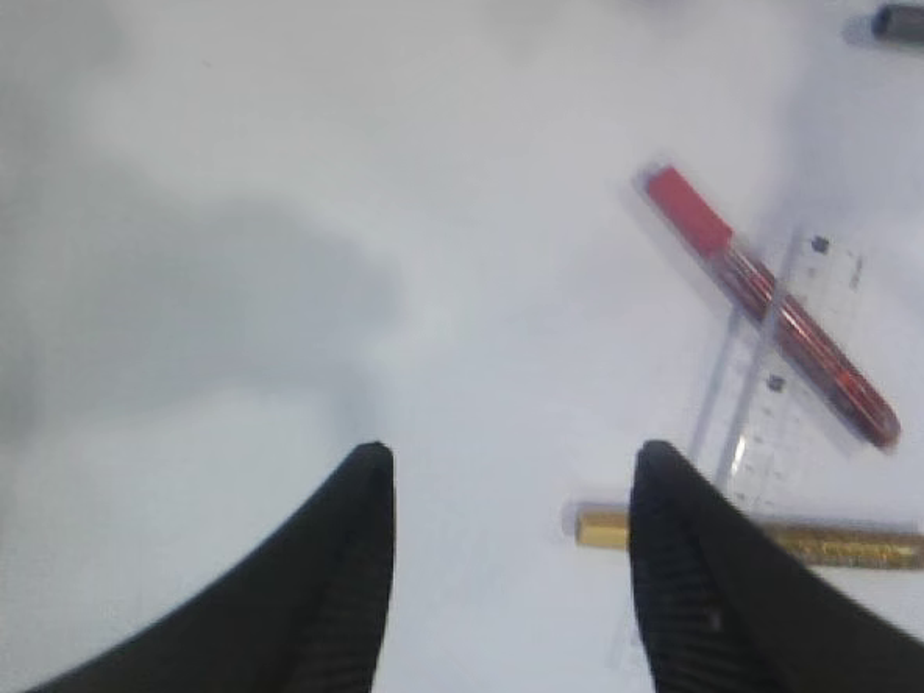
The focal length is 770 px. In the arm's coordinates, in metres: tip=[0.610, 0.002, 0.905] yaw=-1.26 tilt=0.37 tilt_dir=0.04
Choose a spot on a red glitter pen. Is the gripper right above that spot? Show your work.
Red glitter pen: at (746, 280)
Going straight down, the gripper lands at: (467, 380)
Offset right in the image ≈ 0.093 m
Offset up in the image ≈ 0.034 m
Image right, in the arm's axes = (cos(yaw), sin(yaw)) = (cos(-1.26), sin(-1.26)) = (0.306, -0.952)
Image up, in the arm's axes = (-sin(yaw), cos(yaw)) = (0.952, 0.306)
Move = offset right × image right + offset up × image up = 0.093 × (0.306, -0.952) + 0.034 × (0.952, 0.306) = (0.061, -0.078) m
New position = tip + move = (0.610, 0.002) + (0.061, -0.078) = (0.671, -0.076) m
Length of the move = √(0.061² + (-0.078)²) = 0.099 m
Lined up (within 0.02 m)? 0.099 ≥ 0.02, so no
